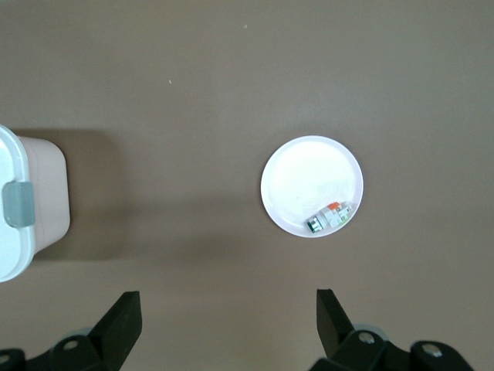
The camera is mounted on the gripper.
From the camera, how far is the box seen at (x=15, y=240), in cm? Roughly is fine.
Answer:
43
sideways move needed to align with the box seen at (x=15, y=240), in cm? Roughly is fine. Use signs: + is right.
Answer:
-32
